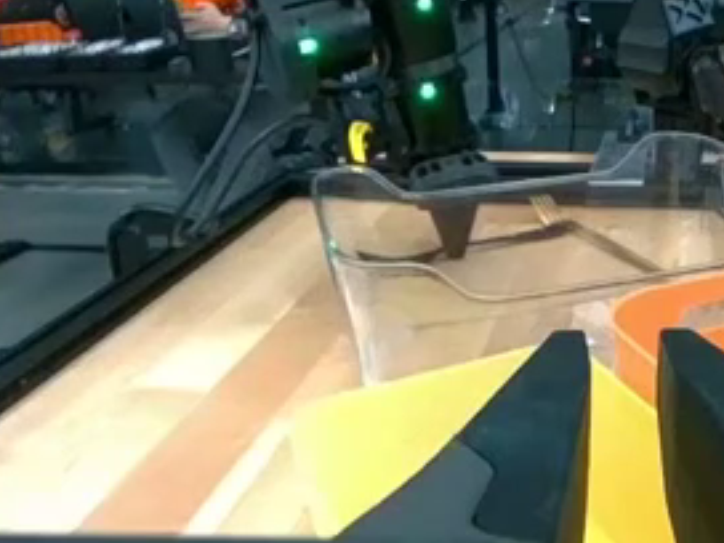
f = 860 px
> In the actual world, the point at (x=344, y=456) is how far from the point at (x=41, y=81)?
Approx. 215.9 cm.
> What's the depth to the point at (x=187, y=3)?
Approx. 229.6 cm.
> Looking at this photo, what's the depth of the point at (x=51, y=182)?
Approx. 409.5 cm.
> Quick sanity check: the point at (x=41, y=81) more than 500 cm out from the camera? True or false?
False.
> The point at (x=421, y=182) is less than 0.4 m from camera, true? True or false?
False.
